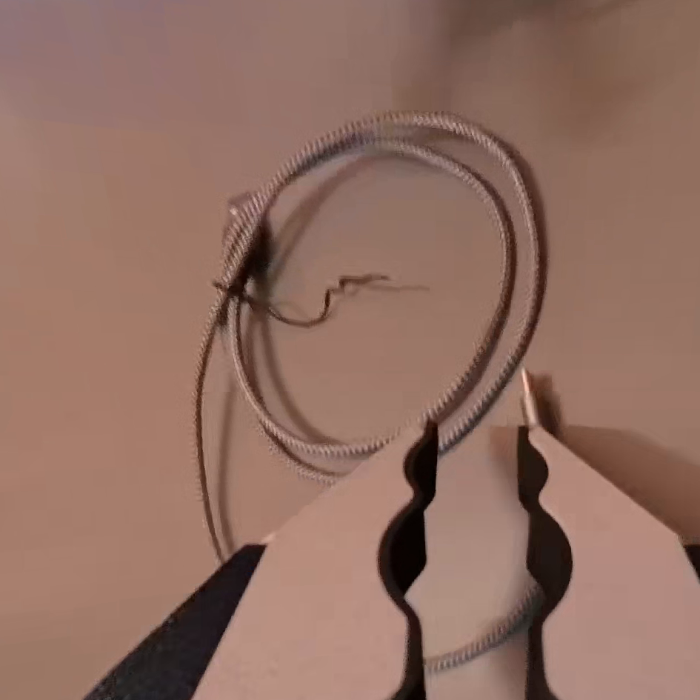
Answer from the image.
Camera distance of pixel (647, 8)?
About 17.8 centimetres
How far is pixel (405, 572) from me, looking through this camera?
About 9.9 centimetres
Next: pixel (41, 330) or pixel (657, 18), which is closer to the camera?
Pixel (657, 18)
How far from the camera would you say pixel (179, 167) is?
About 27.7 centimetres
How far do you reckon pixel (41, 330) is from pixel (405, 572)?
About 25.1 centimetres
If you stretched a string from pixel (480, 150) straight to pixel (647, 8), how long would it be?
About 5.7 centimetres
